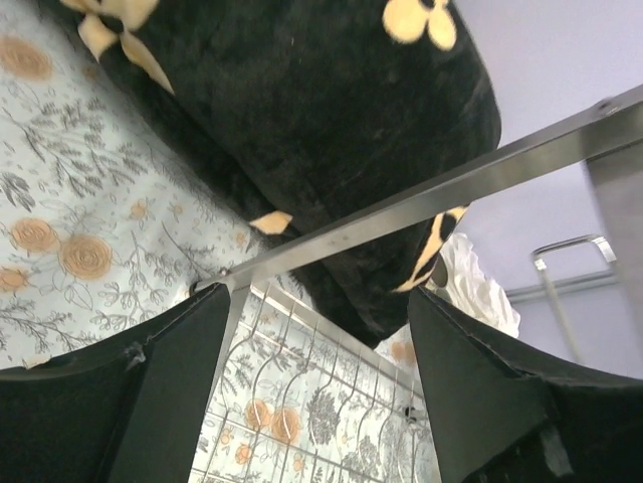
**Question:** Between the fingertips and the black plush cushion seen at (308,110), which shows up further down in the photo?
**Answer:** The fingertips.

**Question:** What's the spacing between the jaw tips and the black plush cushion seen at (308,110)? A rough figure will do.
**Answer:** 22 centimeters.

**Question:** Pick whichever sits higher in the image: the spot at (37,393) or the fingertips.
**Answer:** The fingertips.

